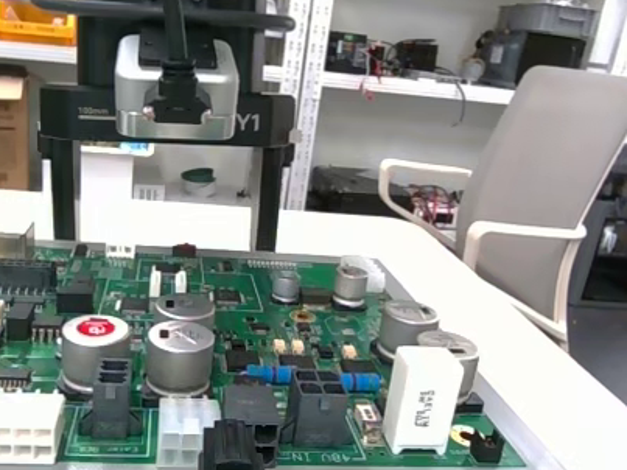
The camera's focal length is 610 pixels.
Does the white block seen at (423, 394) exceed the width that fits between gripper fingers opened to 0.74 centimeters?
yes
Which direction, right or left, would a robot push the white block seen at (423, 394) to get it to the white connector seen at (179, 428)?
left
